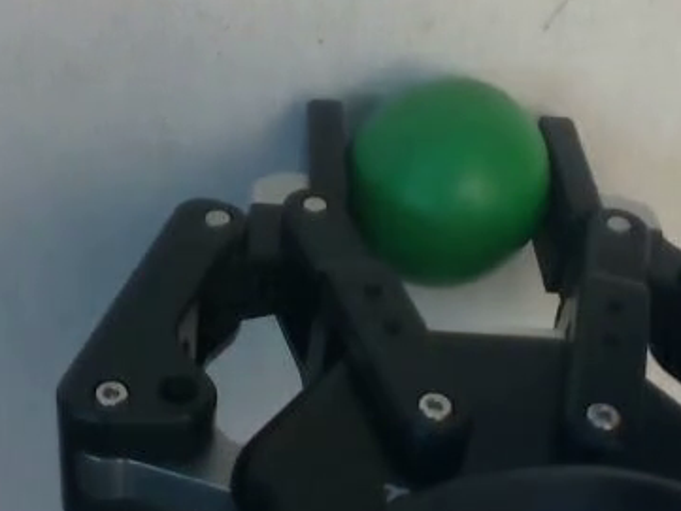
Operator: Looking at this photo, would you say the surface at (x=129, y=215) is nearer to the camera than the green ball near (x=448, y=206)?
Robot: no
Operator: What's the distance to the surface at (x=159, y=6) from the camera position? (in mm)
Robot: 237 mm.
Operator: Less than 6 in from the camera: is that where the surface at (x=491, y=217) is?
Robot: no
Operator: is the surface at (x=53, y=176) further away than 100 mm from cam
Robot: yes
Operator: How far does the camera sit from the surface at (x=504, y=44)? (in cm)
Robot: Around 24.6 cm.
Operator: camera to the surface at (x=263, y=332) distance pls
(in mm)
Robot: Depth: 290 mm.
